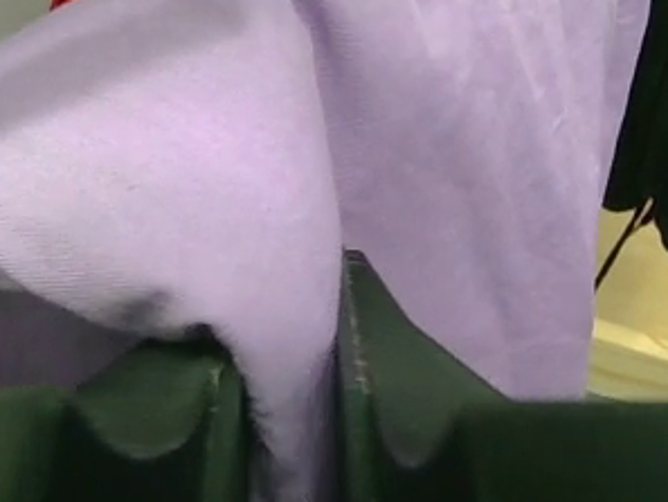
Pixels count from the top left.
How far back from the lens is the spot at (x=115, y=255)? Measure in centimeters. 9.7 cm
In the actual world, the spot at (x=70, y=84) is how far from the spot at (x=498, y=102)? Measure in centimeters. 9.5 cm
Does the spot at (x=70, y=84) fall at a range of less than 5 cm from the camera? no
